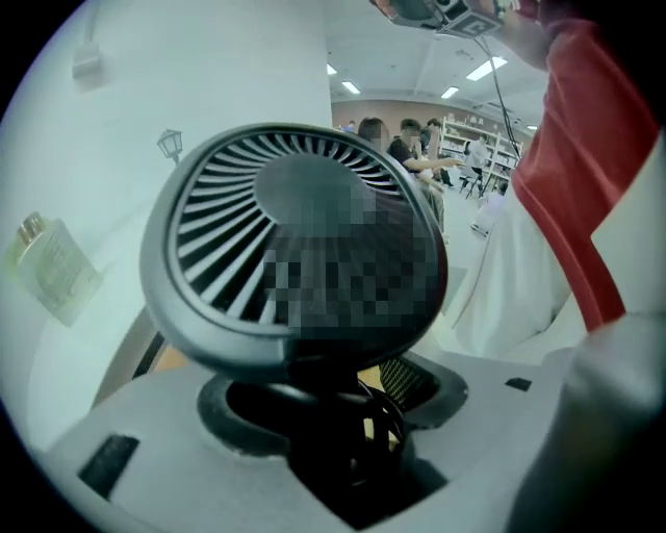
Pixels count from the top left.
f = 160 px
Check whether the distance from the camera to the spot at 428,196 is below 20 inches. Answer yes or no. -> No
